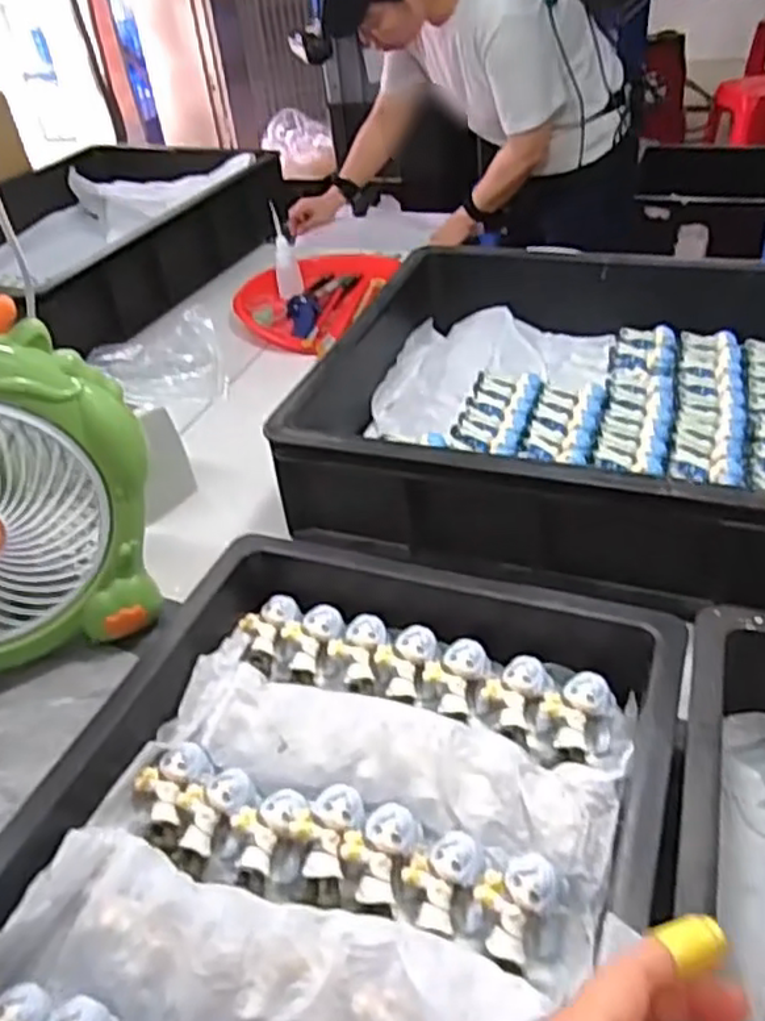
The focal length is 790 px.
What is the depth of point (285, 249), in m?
1.104
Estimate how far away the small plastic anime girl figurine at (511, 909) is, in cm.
40.0
